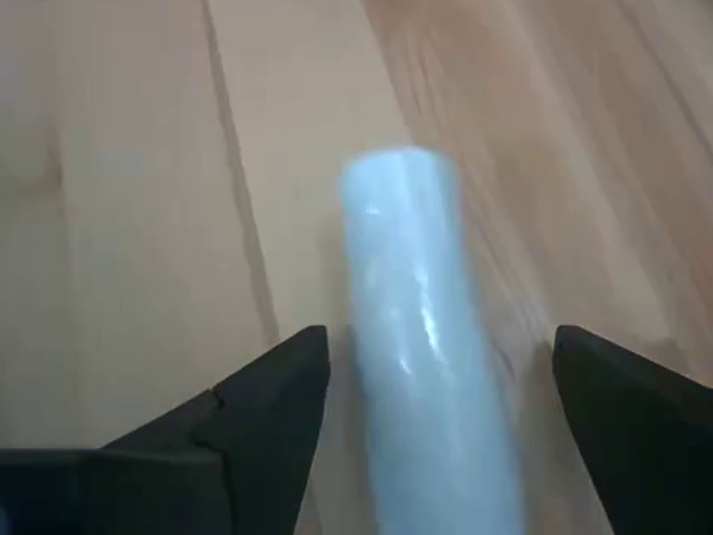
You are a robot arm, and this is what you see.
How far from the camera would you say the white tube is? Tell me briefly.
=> Approximately 3.8 inches.
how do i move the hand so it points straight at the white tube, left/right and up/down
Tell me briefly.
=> Approximately 0.2 inches left and 0.4 inches up.
